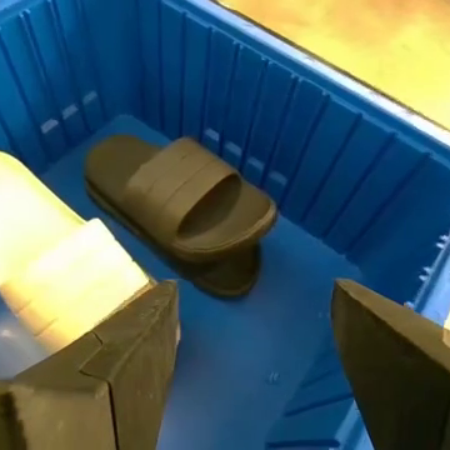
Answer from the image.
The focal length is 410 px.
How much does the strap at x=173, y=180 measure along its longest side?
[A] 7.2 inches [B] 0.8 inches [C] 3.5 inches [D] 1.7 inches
[C] 3.5 inches
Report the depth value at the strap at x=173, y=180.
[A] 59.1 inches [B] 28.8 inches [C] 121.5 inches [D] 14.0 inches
[D] 14.0 inches
